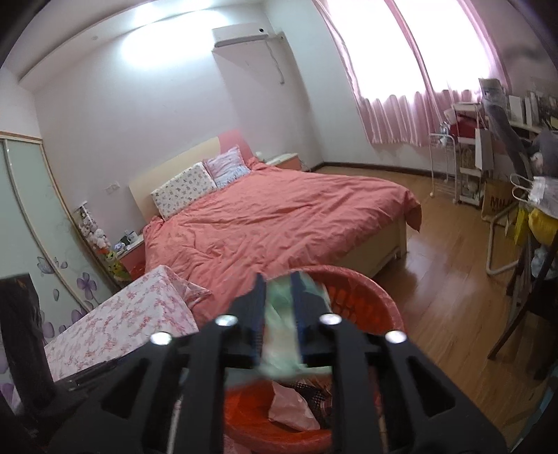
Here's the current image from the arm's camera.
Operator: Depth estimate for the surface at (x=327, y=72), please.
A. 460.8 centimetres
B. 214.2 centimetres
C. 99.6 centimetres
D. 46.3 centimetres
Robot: B. 214.2 centimetres
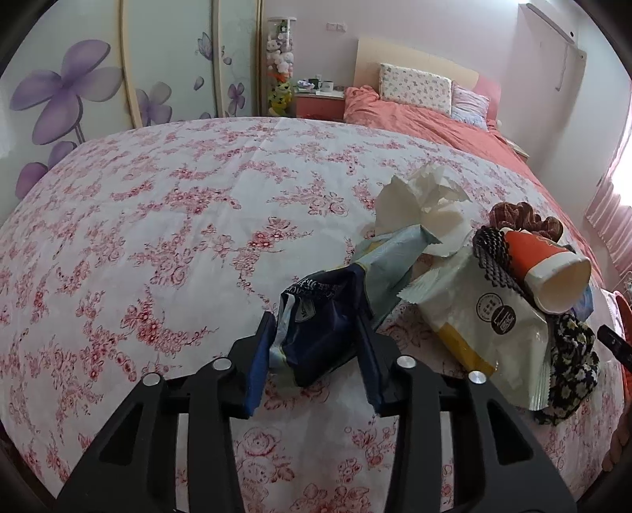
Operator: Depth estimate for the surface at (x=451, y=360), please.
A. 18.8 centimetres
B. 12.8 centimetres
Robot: B. 12.8 centimetres
